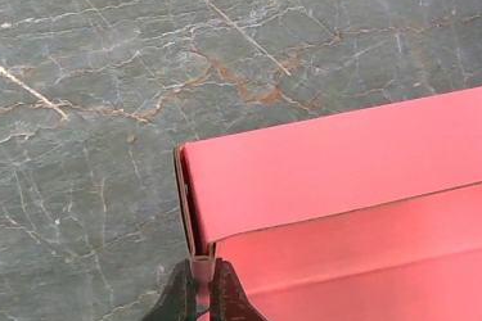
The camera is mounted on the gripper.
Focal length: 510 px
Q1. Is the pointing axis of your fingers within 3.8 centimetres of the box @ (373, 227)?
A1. no

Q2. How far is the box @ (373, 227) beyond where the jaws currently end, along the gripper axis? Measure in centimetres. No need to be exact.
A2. 3

